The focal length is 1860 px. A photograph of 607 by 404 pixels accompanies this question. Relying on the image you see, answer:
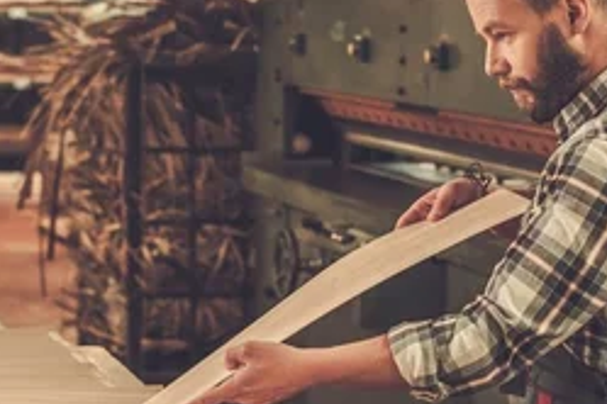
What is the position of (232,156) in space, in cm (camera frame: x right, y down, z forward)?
(-25, -16, 652)

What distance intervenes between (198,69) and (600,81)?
4269mm

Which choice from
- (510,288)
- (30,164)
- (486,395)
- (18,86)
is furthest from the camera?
(18,86)

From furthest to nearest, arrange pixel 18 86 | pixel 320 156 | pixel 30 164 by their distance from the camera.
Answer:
pixel 18 86 → pixel 30 164 → pixel 320 156

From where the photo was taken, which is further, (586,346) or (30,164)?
(30,164)

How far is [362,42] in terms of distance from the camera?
16.3ft

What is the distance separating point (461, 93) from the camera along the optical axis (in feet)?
14.2

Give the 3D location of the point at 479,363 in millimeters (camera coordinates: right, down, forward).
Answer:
(190, 176, 2031)

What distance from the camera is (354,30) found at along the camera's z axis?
506 centimetres

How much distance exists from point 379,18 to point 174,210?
1831 mm

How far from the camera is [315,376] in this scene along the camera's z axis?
2041 millimetres

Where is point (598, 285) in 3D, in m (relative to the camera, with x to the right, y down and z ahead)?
(0.32, 0.09, 2.03)

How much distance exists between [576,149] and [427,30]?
250cm

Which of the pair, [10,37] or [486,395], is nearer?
[486,395]

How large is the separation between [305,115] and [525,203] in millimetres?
3495

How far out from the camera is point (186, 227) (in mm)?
6476

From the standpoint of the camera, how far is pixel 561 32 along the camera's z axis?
84.7 inches

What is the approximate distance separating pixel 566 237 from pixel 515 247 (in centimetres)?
6

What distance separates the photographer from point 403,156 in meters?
5.51

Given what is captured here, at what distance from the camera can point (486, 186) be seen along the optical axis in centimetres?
254

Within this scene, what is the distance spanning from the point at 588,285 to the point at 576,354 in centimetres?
18

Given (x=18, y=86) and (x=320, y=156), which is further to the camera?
(x=18, y=86)

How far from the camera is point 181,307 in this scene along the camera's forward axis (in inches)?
256
